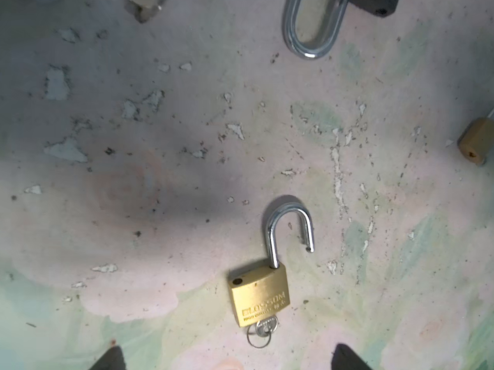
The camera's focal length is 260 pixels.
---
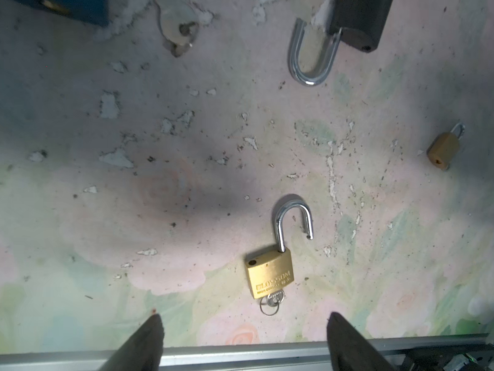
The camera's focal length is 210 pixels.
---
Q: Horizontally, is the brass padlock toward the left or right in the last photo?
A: Right.
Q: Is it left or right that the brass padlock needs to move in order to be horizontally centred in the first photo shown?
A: Left.
